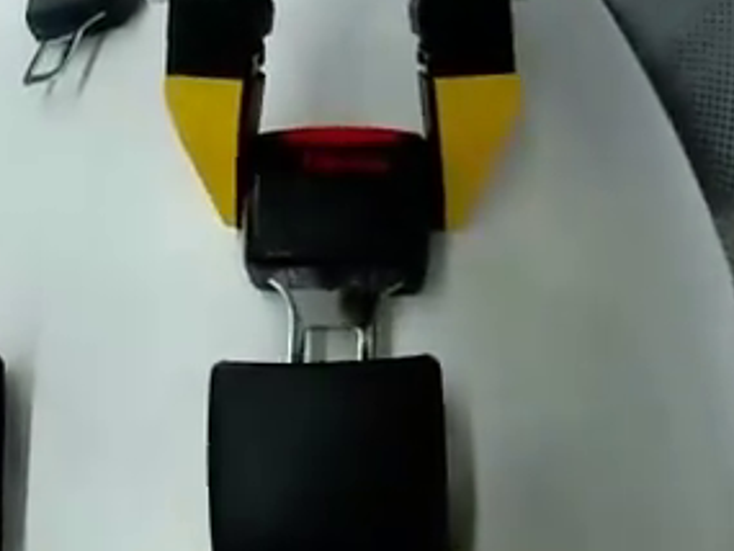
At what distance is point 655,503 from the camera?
122mm

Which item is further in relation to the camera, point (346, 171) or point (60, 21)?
point (60, 21)

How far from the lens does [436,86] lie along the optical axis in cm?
12.8

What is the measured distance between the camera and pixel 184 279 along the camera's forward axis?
0.152m

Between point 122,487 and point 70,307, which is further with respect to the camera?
point 70,307

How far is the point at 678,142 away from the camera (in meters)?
0.175

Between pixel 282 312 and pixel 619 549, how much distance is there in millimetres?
111

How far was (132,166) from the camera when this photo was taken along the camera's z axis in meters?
0.171

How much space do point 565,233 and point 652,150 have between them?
55 millimetres

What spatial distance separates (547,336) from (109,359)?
12.2cm

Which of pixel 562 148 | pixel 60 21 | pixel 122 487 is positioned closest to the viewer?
pixel 122 487

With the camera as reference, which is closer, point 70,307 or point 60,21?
point 70,307

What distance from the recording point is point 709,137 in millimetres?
195

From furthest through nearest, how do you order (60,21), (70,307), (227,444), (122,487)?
(60,21) → (70,307) → (122,487) → (227,444)

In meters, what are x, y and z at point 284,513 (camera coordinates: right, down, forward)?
(-0.015, 0.045, 0.095)

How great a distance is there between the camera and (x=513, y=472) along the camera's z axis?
128 millimetres

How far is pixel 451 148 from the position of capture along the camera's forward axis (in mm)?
136

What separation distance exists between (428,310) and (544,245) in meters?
0.041

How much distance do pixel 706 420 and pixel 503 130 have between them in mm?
99

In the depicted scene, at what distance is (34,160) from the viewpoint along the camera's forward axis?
0.175 meters

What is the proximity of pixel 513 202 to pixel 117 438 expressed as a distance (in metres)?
0.133

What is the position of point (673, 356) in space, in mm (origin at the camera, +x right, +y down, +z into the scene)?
(90, 22, 140)

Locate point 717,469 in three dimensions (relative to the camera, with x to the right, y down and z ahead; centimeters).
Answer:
(10.1, 5.2, 12.5)
